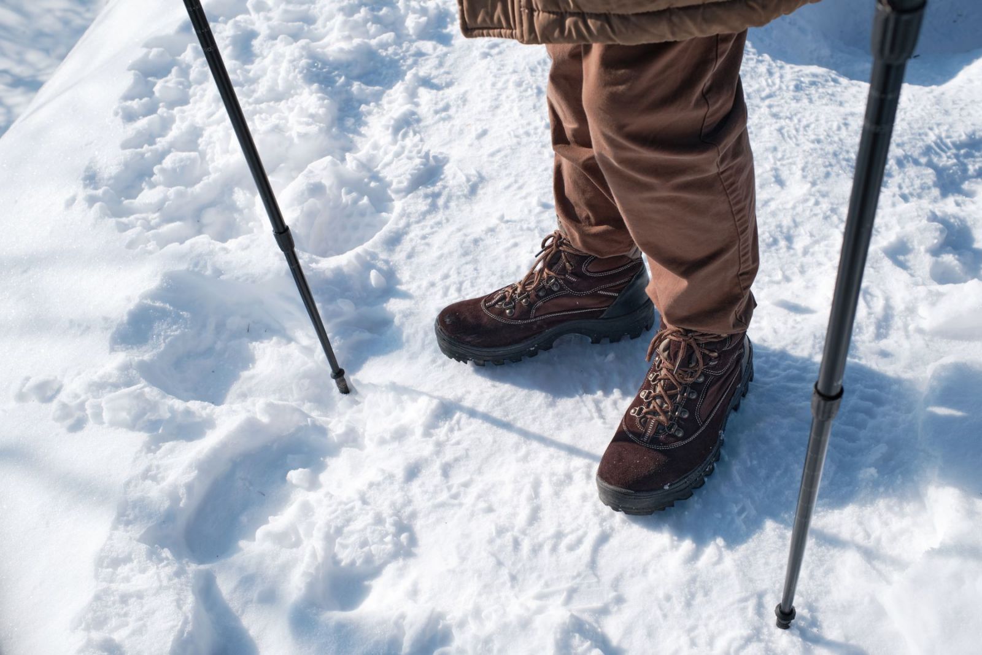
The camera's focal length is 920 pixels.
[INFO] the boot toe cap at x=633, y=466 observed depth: 1.13 metres
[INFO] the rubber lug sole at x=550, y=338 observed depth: 1.35 metres
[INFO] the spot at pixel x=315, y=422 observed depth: 1.28 metres
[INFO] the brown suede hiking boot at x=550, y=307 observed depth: 1.33 metres
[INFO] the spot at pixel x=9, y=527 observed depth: 1.17 metres
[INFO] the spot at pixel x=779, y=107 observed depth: 1.73 metres
